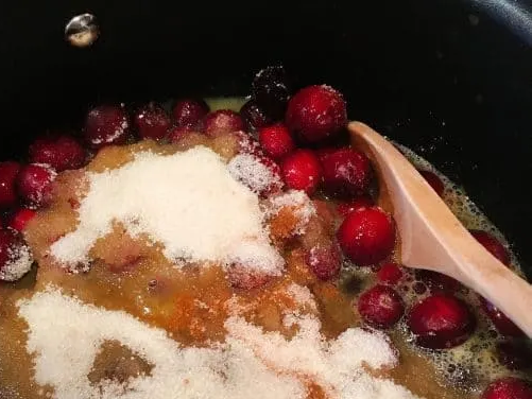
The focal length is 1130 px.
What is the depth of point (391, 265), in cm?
34.9
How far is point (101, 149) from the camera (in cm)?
36.2
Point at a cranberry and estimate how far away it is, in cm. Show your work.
Location: (441, 322)
Endpoints: (408, 322), (475, 322)
Size in pixels = 475 - 408 = 67 px
Physical size ≈ 2.0 cm
Distance from the camera = focal length * physical size / size in pixels = 1130 * 2.0 / 67 = 33.7 cm
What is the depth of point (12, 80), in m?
0.336
